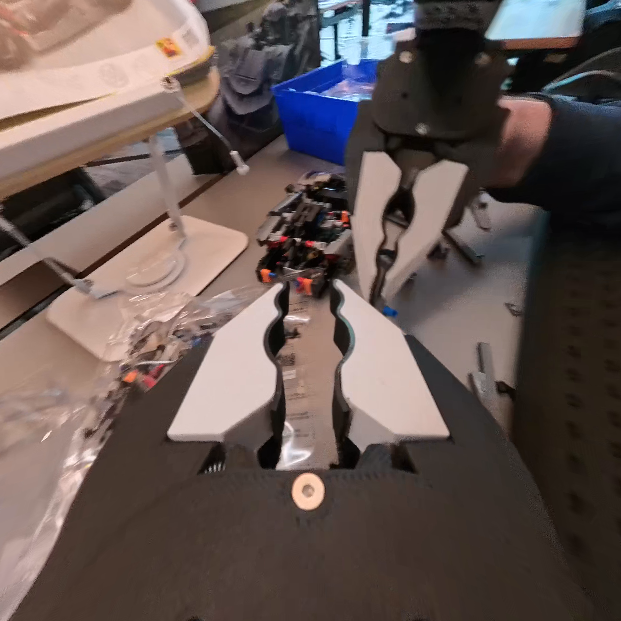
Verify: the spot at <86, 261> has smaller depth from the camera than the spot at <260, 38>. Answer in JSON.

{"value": true}

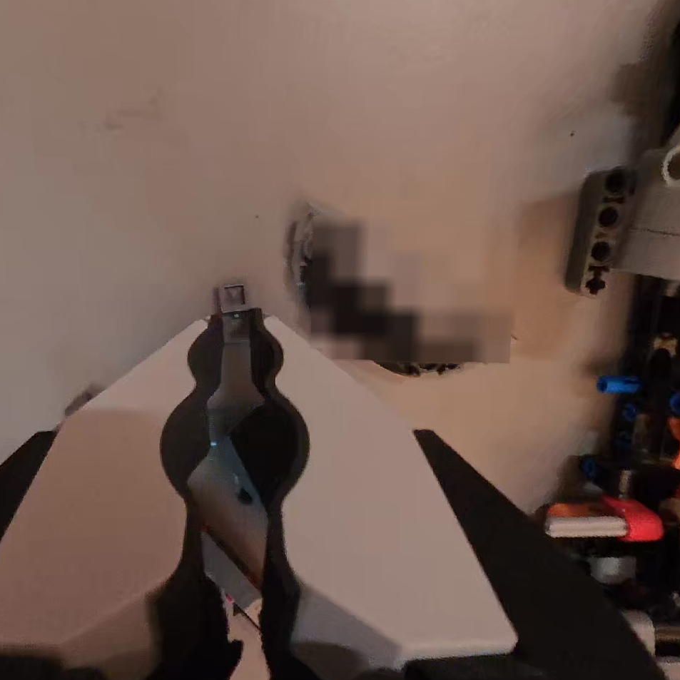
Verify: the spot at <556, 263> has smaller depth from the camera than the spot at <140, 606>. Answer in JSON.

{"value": false}

